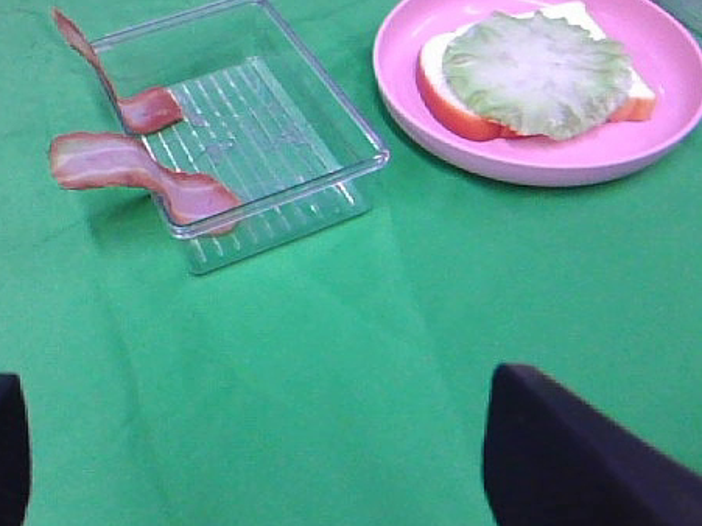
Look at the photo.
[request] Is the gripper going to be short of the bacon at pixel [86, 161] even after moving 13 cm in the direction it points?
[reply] yes
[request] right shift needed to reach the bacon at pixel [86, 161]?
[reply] no
